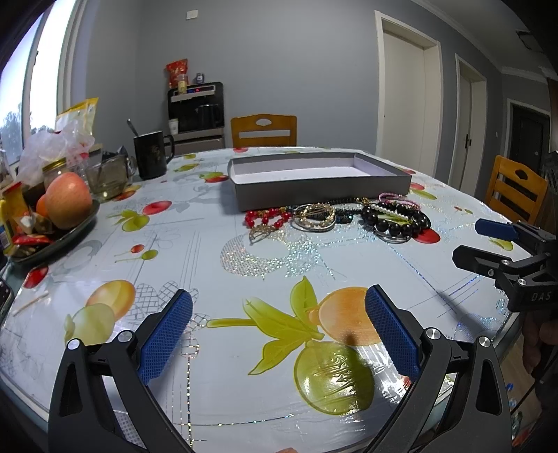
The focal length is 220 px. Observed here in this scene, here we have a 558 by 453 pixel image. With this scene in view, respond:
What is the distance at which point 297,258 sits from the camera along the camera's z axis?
0.19m

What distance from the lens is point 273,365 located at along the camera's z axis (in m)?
0.10

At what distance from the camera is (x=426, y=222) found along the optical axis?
0.729 feet

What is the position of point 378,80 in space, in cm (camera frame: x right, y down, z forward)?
(84.4, -127.5, 134.9)

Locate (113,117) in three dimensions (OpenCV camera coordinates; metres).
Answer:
(-1.015, -0.698, 0.885)

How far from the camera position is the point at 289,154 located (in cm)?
43.4

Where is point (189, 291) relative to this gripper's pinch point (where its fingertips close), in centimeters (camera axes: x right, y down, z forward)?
(-6.8, 1.1, 1.9)

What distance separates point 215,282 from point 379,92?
196.2cm

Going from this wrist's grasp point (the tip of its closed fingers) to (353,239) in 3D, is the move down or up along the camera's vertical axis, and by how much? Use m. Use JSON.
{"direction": "up", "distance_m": 0.026}

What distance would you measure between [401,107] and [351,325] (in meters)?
2.19

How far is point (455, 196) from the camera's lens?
346mm

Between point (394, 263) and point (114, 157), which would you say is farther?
point (114, 157)

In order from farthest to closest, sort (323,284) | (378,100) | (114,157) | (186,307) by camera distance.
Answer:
(378,100), (114,157), (323,284), (186,307)

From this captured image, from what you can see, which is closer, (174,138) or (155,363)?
(155,363)

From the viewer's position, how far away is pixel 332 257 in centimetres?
18.6

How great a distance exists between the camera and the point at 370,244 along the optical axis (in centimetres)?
20.3

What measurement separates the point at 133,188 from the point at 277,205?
0.36 m

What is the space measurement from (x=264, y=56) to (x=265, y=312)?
1650mm

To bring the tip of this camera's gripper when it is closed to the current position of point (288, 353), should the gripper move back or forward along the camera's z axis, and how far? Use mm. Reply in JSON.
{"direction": "back", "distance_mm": 23}

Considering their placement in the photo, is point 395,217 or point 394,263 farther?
point 395,217

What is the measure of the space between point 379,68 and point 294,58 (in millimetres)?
758

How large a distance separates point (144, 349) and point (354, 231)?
0.22 m

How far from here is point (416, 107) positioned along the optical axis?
1.59m

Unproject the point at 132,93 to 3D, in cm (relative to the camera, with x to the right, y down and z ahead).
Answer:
(-106.5, -99.8, 104.1)

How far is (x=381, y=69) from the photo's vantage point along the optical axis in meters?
1.29

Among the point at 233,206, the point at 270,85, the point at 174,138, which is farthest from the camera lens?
the point at 270,85

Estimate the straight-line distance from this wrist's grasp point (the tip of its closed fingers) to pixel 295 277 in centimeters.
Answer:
3.6
